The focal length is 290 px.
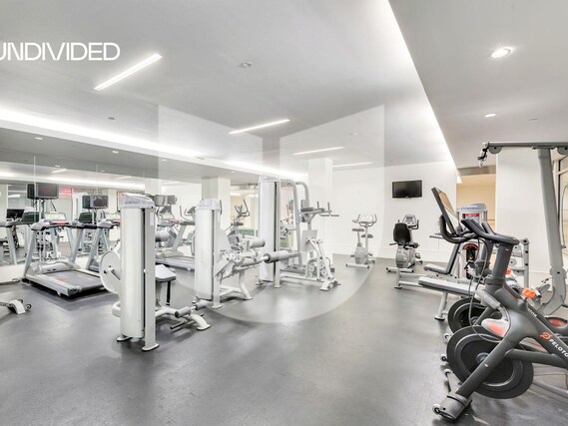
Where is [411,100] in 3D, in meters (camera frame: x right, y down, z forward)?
(1.66, -1.48, 3.84)

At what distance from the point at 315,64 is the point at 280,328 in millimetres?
2768

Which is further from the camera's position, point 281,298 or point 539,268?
point 539,268

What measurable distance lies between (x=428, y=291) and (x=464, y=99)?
9.72 feet

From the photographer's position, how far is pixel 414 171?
8.57 meters

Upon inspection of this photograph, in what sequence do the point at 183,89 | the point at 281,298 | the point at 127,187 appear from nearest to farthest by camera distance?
the point at 183,89 < the point at 281,298 < the point at 127,187

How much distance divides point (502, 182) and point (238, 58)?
562cm

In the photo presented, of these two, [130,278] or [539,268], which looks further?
[539,268]

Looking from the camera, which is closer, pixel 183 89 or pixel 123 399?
pixel 123 399

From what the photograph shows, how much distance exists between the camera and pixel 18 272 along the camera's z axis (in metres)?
5.13

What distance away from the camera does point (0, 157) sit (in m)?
5.22

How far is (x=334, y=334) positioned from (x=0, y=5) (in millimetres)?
3830

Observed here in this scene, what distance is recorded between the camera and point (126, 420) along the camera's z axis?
1669mm

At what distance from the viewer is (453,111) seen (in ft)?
12.2

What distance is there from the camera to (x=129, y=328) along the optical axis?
8.51 ft

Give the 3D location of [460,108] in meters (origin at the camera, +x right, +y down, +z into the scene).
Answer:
(2.15, -1.28, 3.61)

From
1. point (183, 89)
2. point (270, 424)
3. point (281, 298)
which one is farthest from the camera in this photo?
point (281, 298)

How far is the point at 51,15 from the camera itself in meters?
2.06

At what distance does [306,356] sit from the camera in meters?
2.51

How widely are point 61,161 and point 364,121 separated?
21.1 ft

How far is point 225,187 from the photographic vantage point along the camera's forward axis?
389 inches

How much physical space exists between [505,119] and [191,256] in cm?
657

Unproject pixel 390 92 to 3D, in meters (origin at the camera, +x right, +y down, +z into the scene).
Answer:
(1.29, -1.47, 3.56)
